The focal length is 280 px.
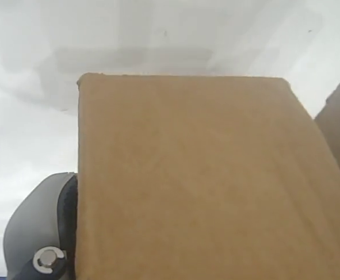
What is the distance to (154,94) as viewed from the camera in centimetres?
11.0

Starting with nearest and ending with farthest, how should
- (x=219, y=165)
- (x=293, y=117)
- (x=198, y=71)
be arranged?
(x=219, y=165)
(x=293, y=117)
(x=198, y=71)

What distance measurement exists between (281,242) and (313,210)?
0.017m

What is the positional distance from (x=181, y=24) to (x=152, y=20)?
0.046 ft

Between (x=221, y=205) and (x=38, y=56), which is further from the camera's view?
(x=38, y=56)

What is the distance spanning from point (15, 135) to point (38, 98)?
1.44 inches

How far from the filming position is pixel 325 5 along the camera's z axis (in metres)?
0.159

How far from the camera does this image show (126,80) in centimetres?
11.5

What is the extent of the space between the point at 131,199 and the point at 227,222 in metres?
0.026

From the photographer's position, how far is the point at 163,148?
9.2cm

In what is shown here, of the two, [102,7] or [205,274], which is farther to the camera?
[102,7]

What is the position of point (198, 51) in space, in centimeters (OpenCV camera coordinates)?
(1.3, -4.3, 15.8)

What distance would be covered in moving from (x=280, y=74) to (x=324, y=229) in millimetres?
122

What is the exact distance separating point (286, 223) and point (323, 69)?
14.1cm

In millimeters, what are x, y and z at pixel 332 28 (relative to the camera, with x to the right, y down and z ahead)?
(78, -54, 172)

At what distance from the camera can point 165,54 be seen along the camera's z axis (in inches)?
6.00

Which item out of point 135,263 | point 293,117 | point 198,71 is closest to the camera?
point 135,263

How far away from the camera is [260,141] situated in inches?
4.13

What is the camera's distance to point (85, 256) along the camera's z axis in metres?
0.062

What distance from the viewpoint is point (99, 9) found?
0.403 feet

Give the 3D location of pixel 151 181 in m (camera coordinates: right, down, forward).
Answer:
(-0.005, 0.012, 0.082)

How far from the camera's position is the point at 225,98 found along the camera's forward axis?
4.62 inches

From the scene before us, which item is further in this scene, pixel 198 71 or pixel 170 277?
pixel 198 71
